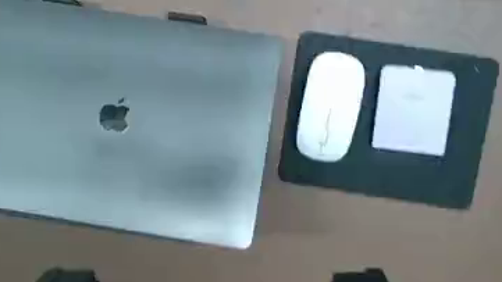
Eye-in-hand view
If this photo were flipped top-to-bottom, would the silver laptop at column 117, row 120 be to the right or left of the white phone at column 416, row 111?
left
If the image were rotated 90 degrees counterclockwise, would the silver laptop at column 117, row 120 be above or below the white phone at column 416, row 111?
below
